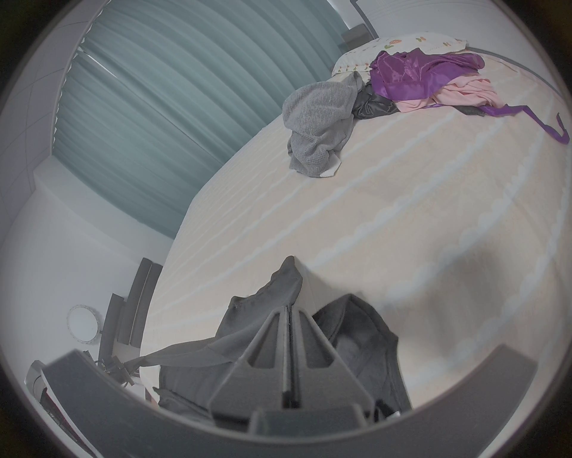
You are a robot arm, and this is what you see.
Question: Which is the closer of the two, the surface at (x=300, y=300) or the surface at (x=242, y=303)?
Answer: surface at (x=300, y=300)

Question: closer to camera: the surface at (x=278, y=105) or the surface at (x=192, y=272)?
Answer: surface at (x=192, y=272)

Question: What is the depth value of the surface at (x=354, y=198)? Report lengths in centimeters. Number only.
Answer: 20.0

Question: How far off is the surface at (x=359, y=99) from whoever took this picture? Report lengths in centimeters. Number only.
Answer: 26.2

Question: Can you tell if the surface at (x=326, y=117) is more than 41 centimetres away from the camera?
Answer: No.

